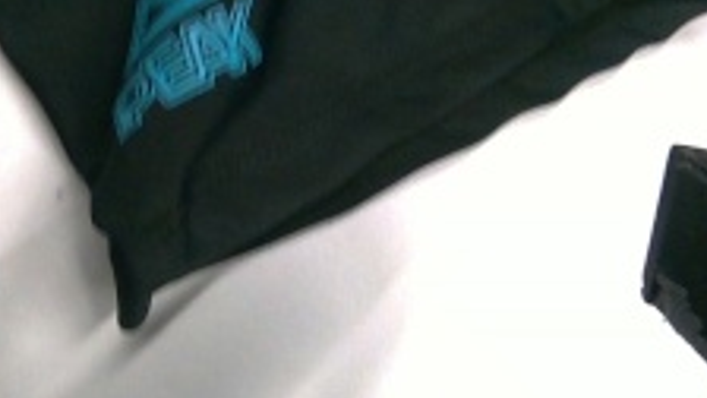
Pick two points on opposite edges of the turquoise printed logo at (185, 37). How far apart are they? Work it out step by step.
Physical span ≈ 3.0 cm
Endpoints: (124, 72), (254, 0)
Span in the image = √((254 - 124)² + (72 - 0)²) = 149 px
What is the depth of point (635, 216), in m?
0.18
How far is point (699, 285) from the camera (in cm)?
8.2
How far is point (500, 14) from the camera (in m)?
0.17
